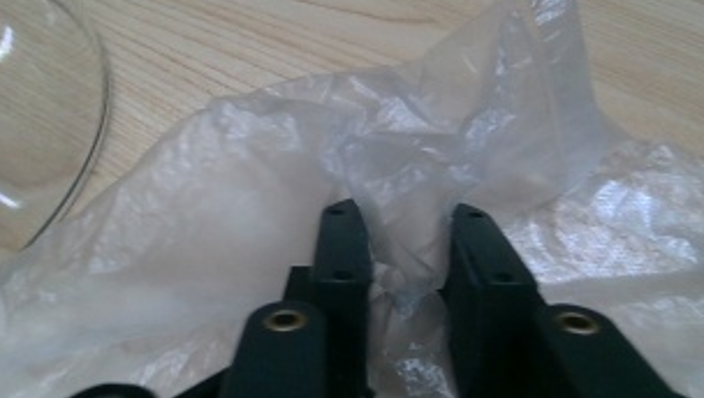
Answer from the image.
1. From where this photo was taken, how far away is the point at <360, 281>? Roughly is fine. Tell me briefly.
Around 3 inches.
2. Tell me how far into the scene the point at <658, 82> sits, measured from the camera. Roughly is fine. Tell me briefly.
Estimated at 6 inches.
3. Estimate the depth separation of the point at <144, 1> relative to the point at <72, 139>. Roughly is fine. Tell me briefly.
About 1 inch further away.
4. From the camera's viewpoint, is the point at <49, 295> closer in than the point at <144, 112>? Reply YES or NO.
YES.
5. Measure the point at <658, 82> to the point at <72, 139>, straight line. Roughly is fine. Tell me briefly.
Looks like 7 inches.
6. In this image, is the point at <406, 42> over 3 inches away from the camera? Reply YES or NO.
YES.
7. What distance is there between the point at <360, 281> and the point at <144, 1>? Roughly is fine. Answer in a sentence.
I'd say 5 inches.
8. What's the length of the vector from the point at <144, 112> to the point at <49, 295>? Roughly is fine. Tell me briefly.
Close to 2 inches.
